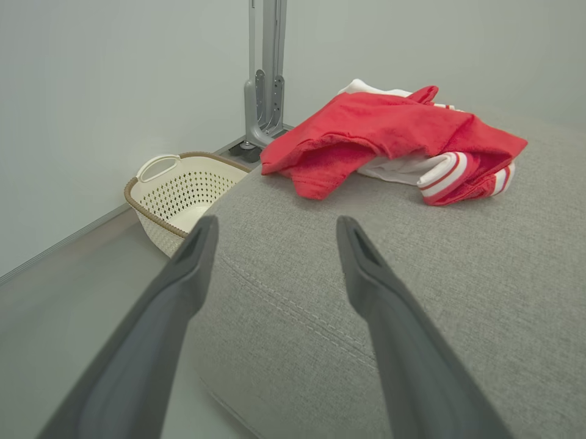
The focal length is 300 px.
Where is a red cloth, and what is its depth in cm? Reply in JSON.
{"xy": [369, 125], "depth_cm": 24.2}
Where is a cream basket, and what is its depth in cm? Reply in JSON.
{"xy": [171, 197], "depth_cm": 73.9}
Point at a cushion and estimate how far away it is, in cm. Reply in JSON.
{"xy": [524, 264], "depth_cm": 21.1}
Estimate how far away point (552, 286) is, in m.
0.198
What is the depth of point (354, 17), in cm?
76.4
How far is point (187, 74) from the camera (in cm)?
68.4
